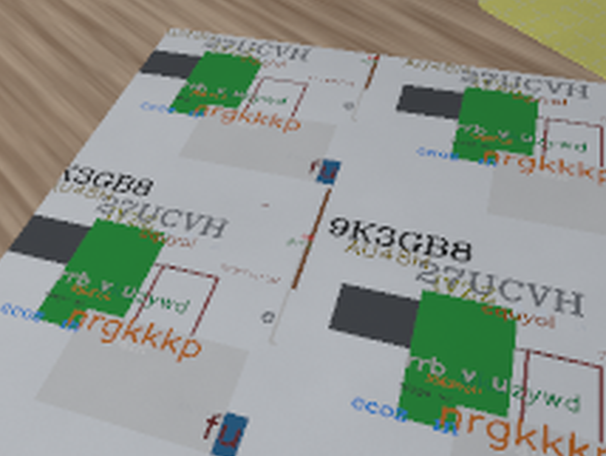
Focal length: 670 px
What depth would a depth sensor at the camera report for the surface at (412,400)?
Around 14.9 centimetres
What depth would a depth sensor at the camera report for the surface at (499,66)?
Around 24.4 centimetres
What depth would a depth sensor at the camera report for the surface at (570,290)?
Around 17.4 centimetres
What depth would a depth sensor at the camera report for the surface at (301,259)?
Around 17.8 centimetres
What depth would a depth sensor at the camera report for the surface at (126,111)?
Around 22.1 centimetres
What depth would a depth sensor at the camera report for the surface at (332,49)?
Around 25.0 centimetres
